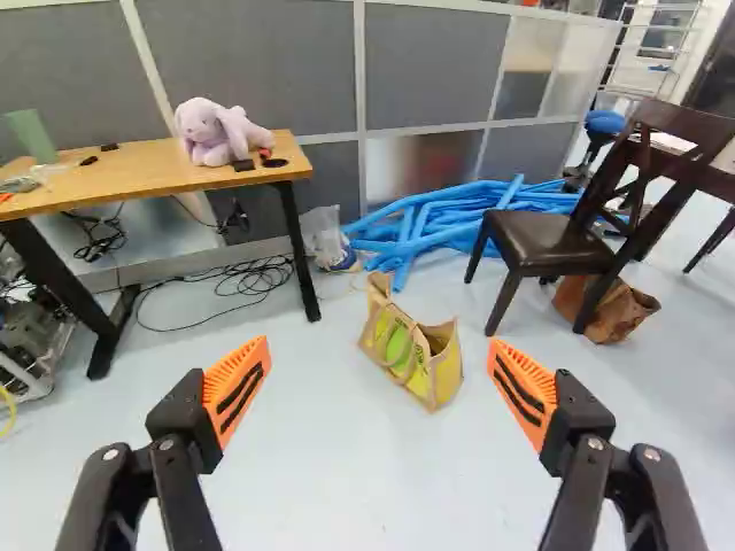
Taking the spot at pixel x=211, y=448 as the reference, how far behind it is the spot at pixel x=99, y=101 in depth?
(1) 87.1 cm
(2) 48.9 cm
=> 1
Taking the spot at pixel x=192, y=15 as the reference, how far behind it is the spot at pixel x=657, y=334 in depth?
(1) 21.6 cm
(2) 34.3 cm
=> 2
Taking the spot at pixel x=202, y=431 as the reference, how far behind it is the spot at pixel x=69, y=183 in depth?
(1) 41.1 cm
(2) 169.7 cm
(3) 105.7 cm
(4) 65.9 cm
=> 4
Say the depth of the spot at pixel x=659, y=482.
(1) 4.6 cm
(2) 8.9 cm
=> 2
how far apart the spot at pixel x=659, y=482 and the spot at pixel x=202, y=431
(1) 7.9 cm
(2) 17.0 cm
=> 2
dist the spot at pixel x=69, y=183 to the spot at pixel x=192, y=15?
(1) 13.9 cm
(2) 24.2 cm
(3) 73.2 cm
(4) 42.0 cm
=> 3
